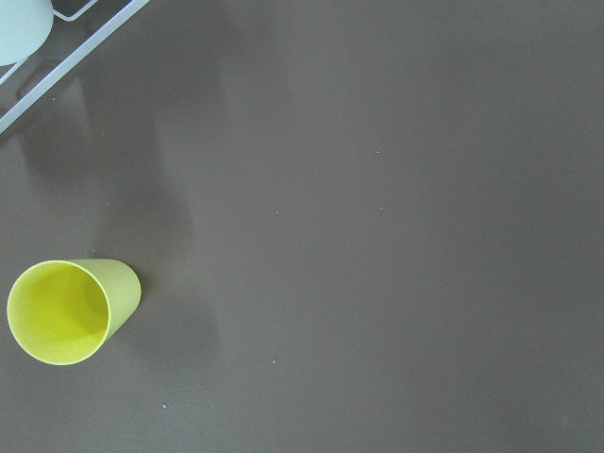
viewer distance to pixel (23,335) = 31.0 cm
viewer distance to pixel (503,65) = 36.7 cm
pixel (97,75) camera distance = 37.5 cm
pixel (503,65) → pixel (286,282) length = 25.9 cm
